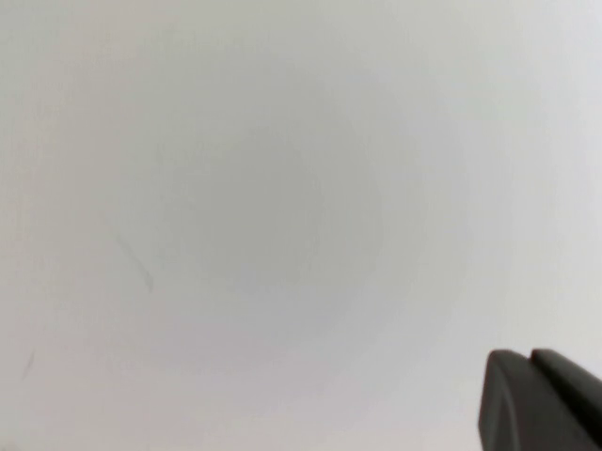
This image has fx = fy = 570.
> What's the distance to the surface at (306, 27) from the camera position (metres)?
0.544 m
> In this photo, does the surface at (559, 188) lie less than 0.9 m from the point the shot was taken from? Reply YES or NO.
YES
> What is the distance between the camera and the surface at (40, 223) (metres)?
0.585 m
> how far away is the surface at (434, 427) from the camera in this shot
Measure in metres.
0.589 m
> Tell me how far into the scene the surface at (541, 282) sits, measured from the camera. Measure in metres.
0.567 m
